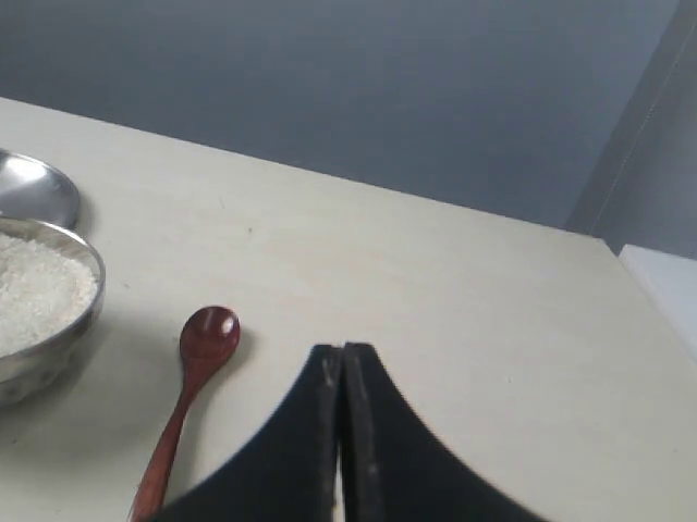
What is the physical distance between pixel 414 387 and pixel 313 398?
0.326 meters

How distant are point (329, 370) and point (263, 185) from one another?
54.3 cm

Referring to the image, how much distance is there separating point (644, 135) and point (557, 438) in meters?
0.606

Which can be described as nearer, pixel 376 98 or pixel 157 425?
pixel 157 425

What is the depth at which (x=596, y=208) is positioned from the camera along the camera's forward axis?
34.63 inches

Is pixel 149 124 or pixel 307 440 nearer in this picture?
pixel 307 440

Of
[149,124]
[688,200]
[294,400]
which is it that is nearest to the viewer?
[294,400]

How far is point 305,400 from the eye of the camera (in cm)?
8.9

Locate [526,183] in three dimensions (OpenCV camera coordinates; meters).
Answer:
(0.295, -0.091, 0.884)

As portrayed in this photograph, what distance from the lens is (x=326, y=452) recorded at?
0.075 meters

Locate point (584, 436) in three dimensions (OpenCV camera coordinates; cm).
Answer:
(17.4, 14.6, 39.7)

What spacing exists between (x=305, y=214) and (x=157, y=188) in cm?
15.7

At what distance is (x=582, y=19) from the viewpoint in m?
0.778

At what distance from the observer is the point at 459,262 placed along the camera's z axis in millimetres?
575

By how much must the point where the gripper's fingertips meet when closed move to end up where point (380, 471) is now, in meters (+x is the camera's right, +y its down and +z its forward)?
(0.005, -0.002, -0.050)

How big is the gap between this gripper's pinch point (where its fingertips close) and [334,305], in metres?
0.343

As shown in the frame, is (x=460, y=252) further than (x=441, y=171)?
No

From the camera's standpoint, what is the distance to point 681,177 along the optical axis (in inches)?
30.84

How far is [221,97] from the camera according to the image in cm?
85.0

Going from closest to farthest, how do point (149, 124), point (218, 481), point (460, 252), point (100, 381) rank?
point (218, 481) < point (100, 381) < point (460, 252) < point (149, 124)

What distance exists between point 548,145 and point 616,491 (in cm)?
60.2

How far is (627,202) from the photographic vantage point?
0.849 metres

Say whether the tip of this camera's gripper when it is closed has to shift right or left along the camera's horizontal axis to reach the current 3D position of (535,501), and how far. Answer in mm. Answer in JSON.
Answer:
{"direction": "right", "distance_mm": 119}

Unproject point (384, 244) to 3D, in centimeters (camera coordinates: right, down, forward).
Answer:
(4.1, 0.6, 57.4)

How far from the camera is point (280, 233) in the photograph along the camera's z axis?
545 millimetres

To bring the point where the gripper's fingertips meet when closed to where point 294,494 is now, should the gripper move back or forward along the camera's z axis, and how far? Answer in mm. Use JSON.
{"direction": "back", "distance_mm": 56}

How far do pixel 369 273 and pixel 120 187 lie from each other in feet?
0.883
